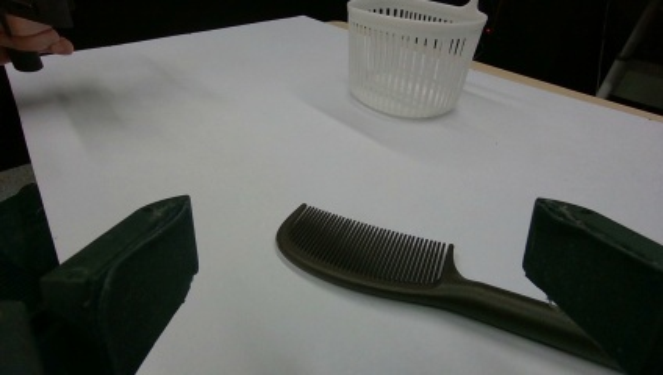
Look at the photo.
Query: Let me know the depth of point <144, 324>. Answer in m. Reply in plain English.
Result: The depth is 0.065 metres.
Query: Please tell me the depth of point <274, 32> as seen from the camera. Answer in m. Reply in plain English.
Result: The depth is 0.604 metres.
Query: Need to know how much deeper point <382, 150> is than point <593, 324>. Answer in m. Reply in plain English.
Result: 0.234 metres, approximately.
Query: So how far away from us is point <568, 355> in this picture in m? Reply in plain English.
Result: 0.163 metres, roughly.
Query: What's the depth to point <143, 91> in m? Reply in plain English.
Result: I'd estimate 0.398 metres.
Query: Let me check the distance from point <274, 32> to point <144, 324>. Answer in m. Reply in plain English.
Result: Roughly 0.622 metres in a straight line.
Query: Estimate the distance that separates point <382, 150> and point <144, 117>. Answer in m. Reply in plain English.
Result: My estimate is 0.244 metres.
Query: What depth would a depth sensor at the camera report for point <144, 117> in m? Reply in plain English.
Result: That's 0.348 metres.
